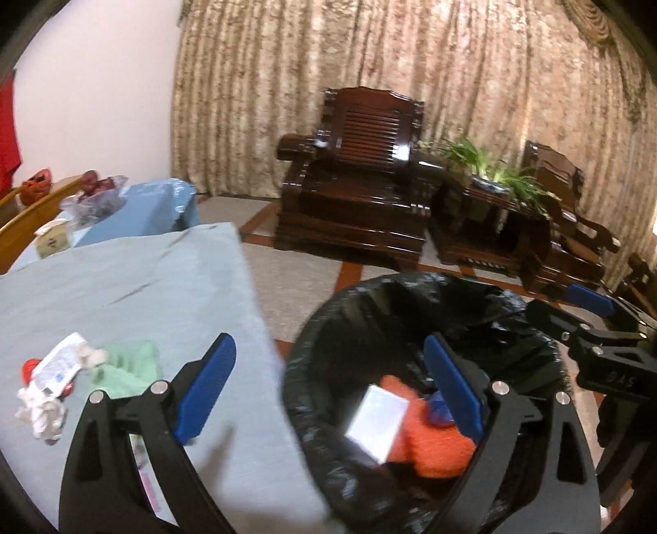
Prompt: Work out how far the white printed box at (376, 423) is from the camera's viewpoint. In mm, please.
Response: Approximately 257 millimeters.

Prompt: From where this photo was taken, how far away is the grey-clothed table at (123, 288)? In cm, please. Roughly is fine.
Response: It's 30 centimeters away.

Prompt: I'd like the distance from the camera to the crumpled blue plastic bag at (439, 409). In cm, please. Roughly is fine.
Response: Roughly 25 centimeters from the viewpoint.

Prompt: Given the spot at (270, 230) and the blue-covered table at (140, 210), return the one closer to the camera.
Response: Going with the blue-covered table at (140, 210).

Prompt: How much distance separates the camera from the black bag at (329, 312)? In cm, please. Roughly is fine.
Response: I'd estimate 28 centimeters.

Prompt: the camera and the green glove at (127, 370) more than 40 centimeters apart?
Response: No

